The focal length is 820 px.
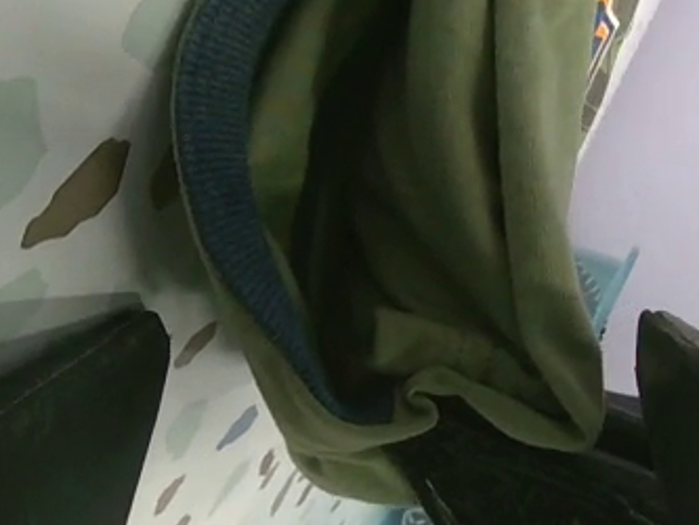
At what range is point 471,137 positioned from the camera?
0.129 metres

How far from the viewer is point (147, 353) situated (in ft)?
0.479

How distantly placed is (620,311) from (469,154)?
0.698 meters

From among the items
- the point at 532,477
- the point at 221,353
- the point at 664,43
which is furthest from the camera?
the point at 664,43

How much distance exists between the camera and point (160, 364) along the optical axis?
0.502ft

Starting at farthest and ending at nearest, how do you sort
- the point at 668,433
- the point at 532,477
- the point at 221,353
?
the point at 221,353 > the point at 532,477 > the point at 668,433

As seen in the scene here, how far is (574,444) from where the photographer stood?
0.448 ft

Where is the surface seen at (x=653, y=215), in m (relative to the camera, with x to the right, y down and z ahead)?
(0.296, -0.045, 0.771)

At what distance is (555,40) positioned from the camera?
0.125m

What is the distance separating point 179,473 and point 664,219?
2.167 ft

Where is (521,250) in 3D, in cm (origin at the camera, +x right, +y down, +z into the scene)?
(2.7, -0.2, 12.8)

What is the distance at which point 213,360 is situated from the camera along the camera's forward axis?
7.73 inches

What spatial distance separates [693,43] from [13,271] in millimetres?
781

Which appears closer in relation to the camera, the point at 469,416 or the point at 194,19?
the point at 194,19

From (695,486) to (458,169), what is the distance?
58 millimetres

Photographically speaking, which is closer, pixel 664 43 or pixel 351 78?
pixel 351 78

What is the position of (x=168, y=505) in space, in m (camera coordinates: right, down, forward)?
(-0.045, 0.060, 0.218)

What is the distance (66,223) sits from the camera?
0.122 metres

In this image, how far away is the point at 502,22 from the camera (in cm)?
12.2

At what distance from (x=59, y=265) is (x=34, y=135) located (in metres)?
0.025

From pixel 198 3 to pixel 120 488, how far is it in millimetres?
76

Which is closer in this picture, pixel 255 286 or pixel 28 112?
pixel 28 112

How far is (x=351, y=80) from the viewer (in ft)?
0.474
